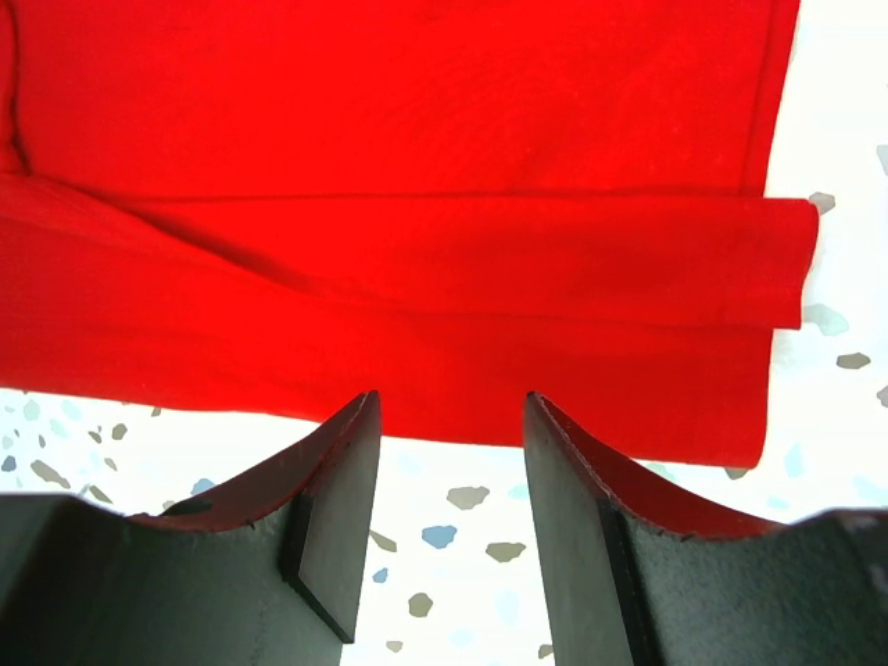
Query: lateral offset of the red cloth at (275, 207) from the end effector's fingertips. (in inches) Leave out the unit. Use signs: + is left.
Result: 3.2
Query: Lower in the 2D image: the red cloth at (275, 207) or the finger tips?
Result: the finger tips
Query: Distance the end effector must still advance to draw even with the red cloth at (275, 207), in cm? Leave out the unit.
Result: 12.2
